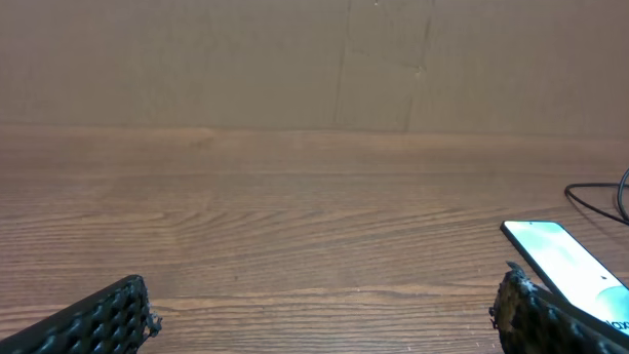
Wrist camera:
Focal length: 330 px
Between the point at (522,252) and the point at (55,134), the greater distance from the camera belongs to the point at (55,134).
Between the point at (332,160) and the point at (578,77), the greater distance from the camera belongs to the point at (578,77).
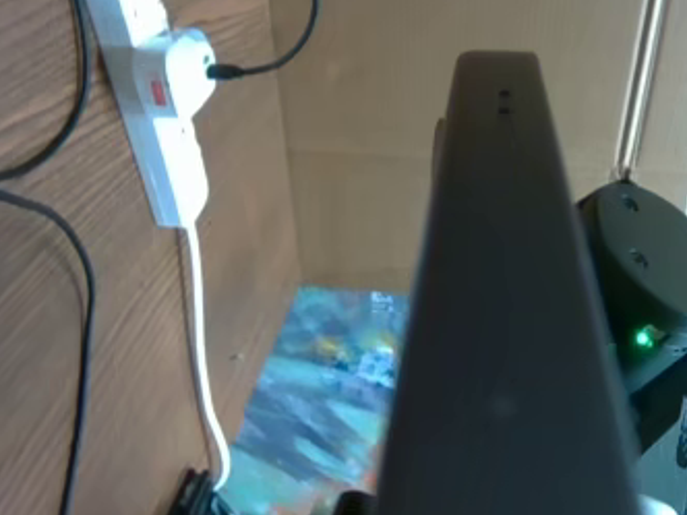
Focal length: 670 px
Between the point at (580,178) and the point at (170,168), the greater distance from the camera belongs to the point at (580,178).
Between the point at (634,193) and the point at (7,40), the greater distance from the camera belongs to the point at (7,40).
